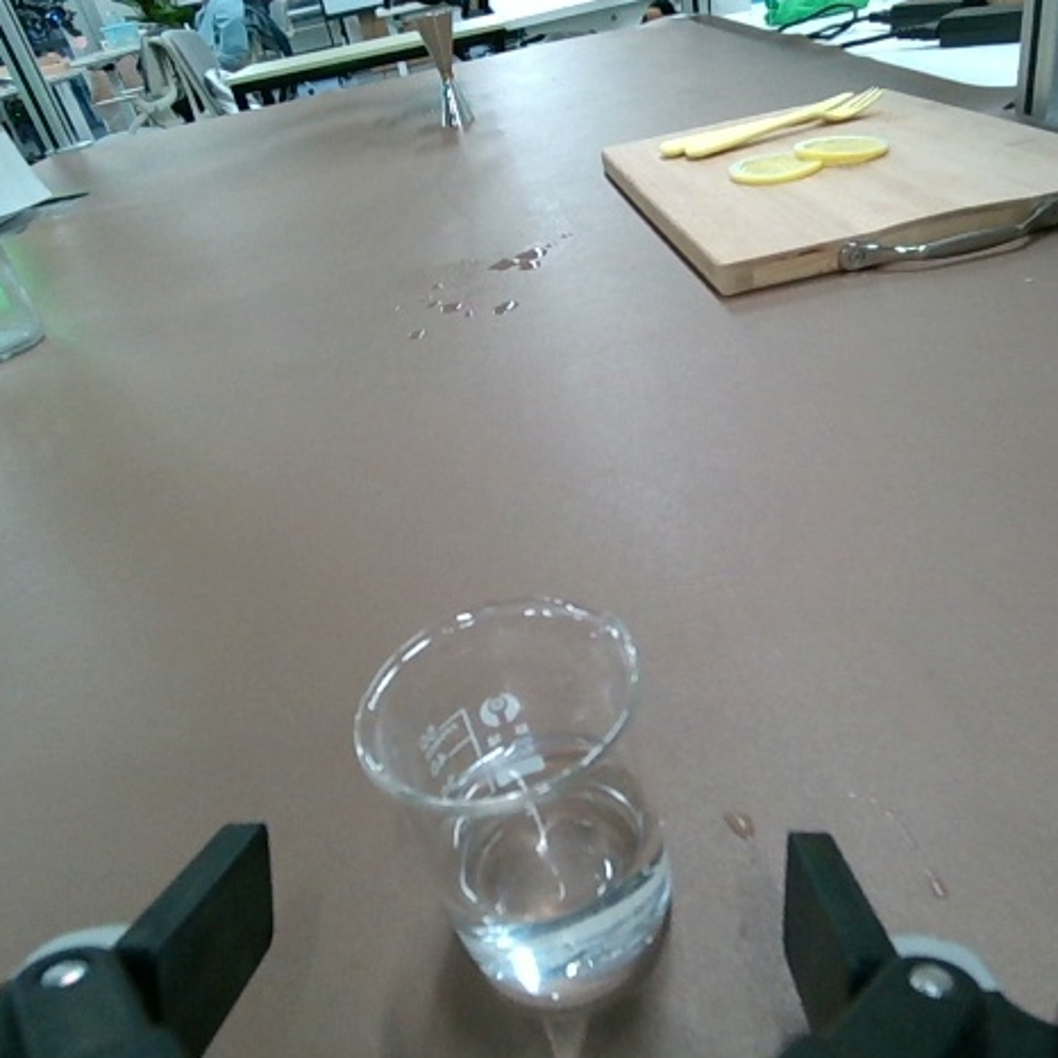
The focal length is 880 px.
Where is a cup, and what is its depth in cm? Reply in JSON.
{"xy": [489, 727], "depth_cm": 20.1}
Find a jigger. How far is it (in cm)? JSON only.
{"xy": [434, 26], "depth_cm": 97.7}
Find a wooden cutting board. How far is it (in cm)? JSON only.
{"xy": [963, 171], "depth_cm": 48.2}
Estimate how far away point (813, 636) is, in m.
0.226
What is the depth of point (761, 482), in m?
0.291
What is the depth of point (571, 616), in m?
0.235
